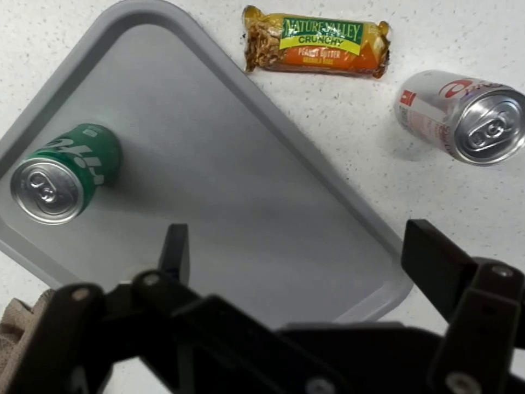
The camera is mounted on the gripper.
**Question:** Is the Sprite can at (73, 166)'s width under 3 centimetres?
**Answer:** No.

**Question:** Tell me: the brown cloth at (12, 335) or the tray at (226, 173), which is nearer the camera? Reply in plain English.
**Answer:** The tray, I think.

